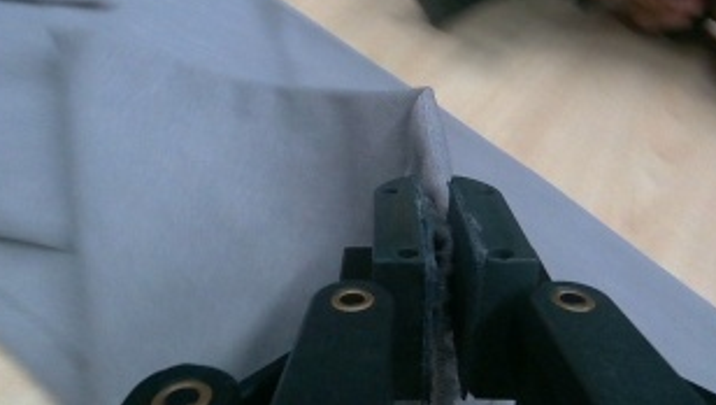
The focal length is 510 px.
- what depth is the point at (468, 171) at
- 7.9 inches.
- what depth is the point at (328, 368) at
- 2.4 inches.
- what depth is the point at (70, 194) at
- 6.9 inches.
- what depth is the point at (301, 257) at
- 6.8 inches.
